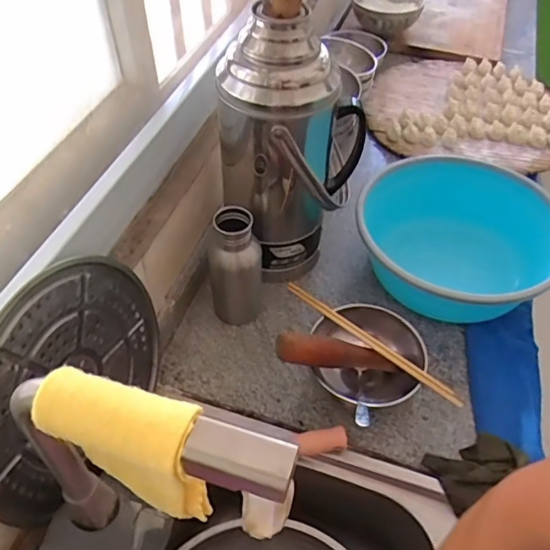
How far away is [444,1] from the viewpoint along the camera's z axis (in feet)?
5.04

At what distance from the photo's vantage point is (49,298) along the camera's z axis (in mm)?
498

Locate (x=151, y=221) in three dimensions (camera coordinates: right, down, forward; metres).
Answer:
(-0.157, -0.068, 0.675)

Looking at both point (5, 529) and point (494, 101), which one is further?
point (494, 101)

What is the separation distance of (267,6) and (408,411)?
1.682 feet

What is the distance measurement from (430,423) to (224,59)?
51.8 cm

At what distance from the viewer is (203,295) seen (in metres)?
0.80

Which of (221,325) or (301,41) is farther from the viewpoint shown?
(221,325)

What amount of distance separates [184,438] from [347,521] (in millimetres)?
508

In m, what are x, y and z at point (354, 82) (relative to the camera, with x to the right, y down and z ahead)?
(0.153, -0.368, 1.014)

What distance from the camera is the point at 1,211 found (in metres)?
0.46

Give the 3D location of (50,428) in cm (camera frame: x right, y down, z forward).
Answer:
(-13.1, 9.0, 30.9)

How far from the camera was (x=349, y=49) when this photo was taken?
114.8 centimetres

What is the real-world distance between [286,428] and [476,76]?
0.97 metres

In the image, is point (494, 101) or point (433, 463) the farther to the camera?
point (494, 101)

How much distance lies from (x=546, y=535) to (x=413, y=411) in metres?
0.32

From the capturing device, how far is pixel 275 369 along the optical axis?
71.9cm

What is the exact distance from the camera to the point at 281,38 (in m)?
0.59

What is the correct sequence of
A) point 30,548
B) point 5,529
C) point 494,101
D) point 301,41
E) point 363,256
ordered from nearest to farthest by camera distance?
point 5,529 < point 30,548 < point 301,41 < point 363,256 < point 494,101

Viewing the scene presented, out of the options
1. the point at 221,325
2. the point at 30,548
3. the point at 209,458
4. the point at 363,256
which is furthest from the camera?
the point at 363,256

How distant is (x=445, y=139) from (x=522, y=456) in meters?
0.64

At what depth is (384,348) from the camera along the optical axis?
0.66 meters

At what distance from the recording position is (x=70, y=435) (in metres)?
0.31
